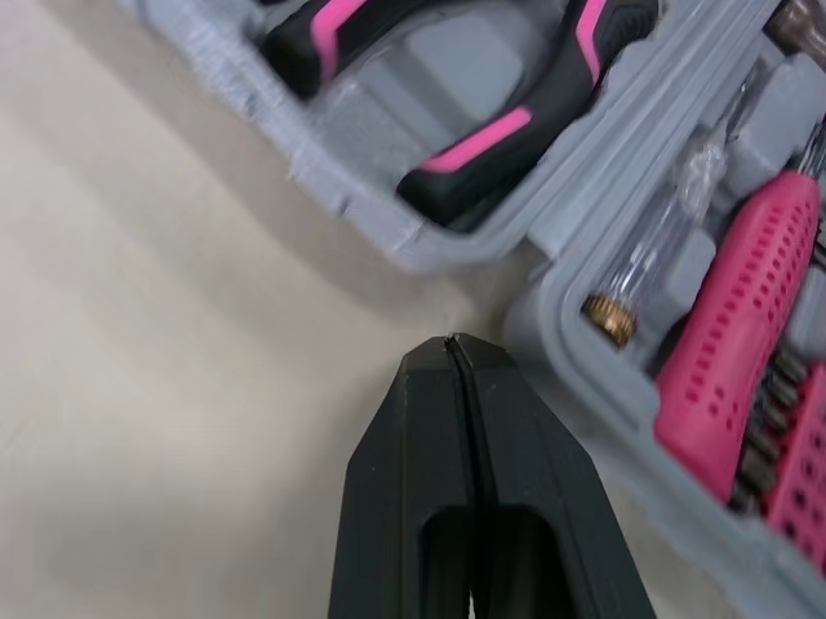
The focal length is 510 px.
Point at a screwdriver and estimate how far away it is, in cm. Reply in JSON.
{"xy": [710, 377], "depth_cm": 10.0}
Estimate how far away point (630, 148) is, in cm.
10.3
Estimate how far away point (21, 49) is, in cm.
9.6
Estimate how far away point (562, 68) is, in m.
0.104
